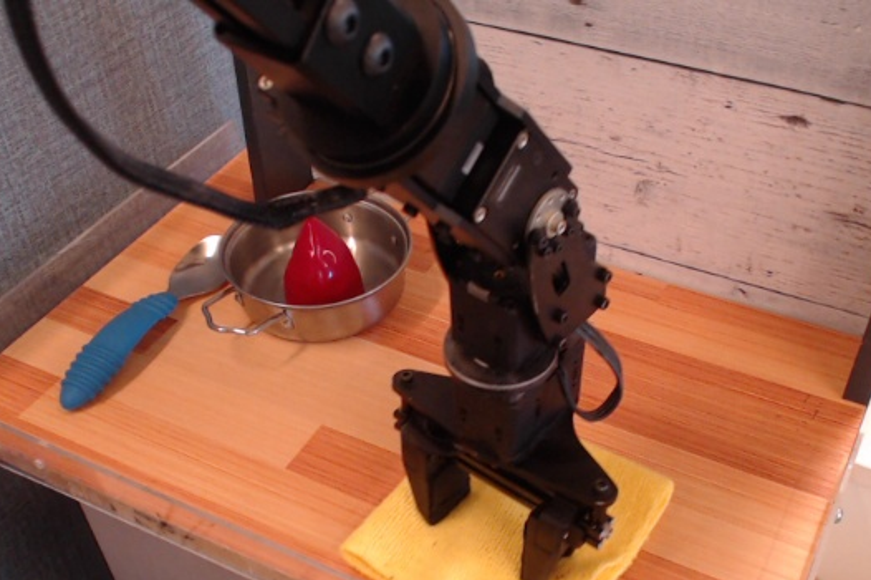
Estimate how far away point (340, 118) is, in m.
0.219
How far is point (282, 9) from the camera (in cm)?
18.5
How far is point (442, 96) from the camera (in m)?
0.216
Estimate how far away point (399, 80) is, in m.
0.213
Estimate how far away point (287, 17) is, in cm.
18.7
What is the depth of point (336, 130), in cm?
22.3
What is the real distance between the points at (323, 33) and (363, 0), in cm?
1.1
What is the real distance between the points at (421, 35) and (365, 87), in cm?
1.8
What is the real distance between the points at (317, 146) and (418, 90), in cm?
2.8
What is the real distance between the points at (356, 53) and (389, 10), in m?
0.011
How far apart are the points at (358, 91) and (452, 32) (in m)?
0.029
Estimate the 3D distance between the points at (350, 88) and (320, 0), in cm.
1.8
